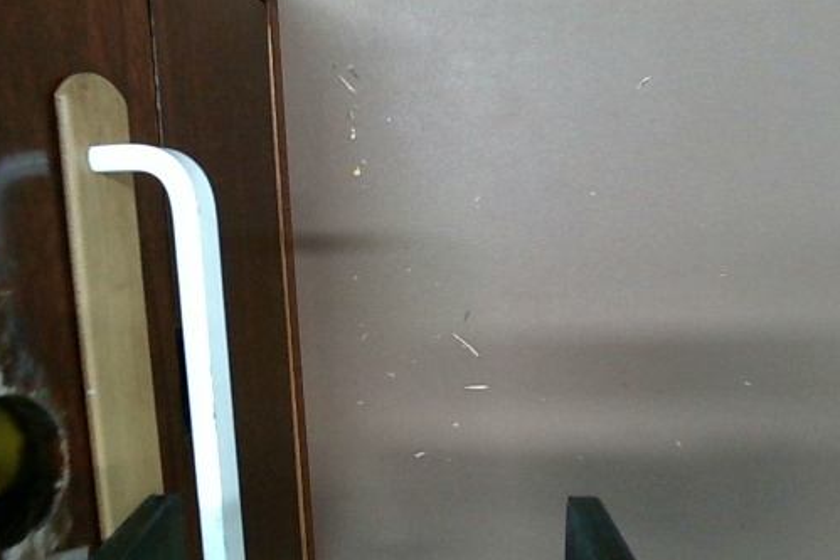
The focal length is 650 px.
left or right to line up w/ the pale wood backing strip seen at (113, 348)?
left

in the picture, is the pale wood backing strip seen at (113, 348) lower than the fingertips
no

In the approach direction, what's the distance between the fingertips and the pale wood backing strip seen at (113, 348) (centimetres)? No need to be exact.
around 3 centimetres

